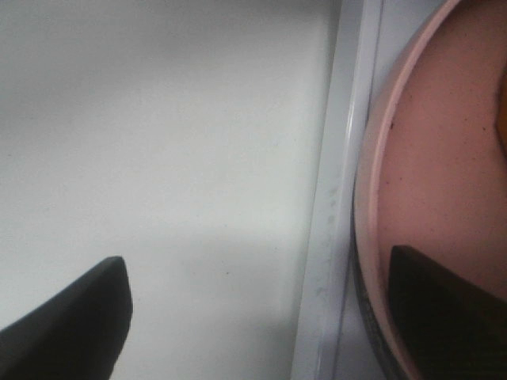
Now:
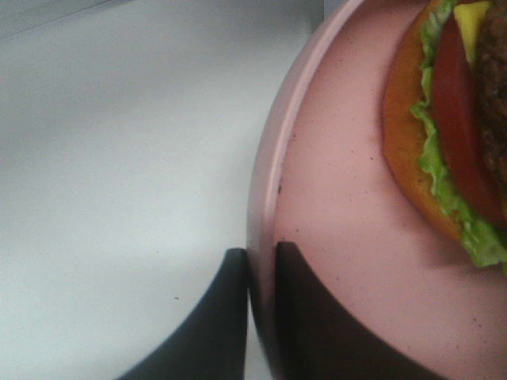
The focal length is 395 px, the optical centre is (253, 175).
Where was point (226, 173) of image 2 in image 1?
[196, 224]
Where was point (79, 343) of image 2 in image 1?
out of view
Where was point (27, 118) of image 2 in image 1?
out of view
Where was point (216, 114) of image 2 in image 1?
[196, 152]
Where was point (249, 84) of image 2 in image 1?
[244, 120]
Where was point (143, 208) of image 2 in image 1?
[87, 253]
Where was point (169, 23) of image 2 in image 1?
[153, 38]
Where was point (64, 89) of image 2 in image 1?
[14, 105]
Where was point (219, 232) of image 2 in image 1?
[176, 294]
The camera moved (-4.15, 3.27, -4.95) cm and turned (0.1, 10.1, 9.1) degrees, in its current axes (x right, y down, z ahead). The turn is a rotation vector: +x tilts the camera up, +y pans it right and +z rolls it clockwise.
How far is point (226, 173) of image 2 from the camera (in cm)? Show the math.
In image 1: (196, 224)
Lens distortion: small
With the camera's turn undone = (196, 224) rotated by (-0.1, -10.1, -9.1) degrees = (132, 241)
Shift in x = 132 - 226 = -94 px
Pixels from centre = 132 - 253 = -121 px
Depth = (focal length * move right - pixels from centre * move ahead) / shift = (395 * (-4.15) - (-121) * (-4.95)) / (-94) = (-1639.25 - 598.95) / (-94) = -2238.2 / (-94) = 23.8 cm
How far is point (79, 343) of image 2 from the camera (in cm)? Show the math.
In image 1: out of view, so can't triangulate
Depth by eye ≈ 20.7 cm
